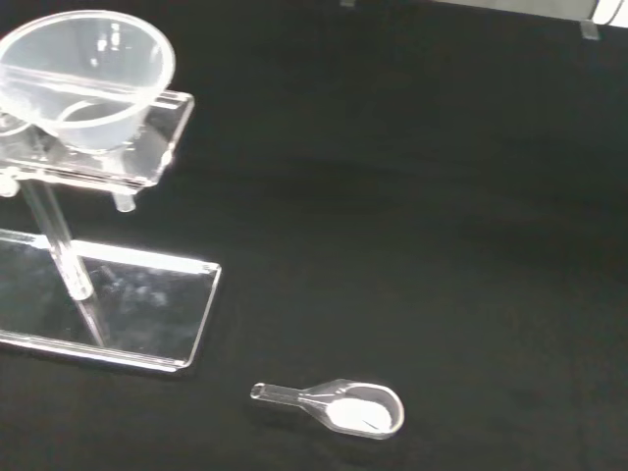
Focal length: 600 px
**Question:** For the log: distance between the surface at <5, 270> and the surface at <309, 333> (centimeters)? Return JSON.
**Answer:** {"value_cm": 24.8}

**Question:** Measure the surface at <156, 406> to the surface at <45, 96>, straight line. In centimeters, please. Return JSON.
**Answer:** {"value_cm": 22.1}

**Question:** Range to the surface at <45, 96> (centimeters)? Return JSON.
**Answer:** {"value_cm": 31.7}

**Question:** Which would the camera see as farther away: the surface at <156, 406> or the surface at <478, 91>? Return JSON.
**Answer:** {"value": "surface at <478, 91>"}

**Question:** Give me the range from the camera to the surface at <5, 270>. In centimeters, please. Return JSON.
**Answer:** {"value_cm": 48.3}

**Question:** The surface at <525, 426> or the surface at <20, 131>: which one is nearer the camera? Return JSON.
**Answer:** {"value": "surface at <20, 131>"}

**Question:** Depth estimate for the surface at <309, 333>, please. In centimeters, please. Return JSON.
**Answer:** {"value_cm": 46.7}

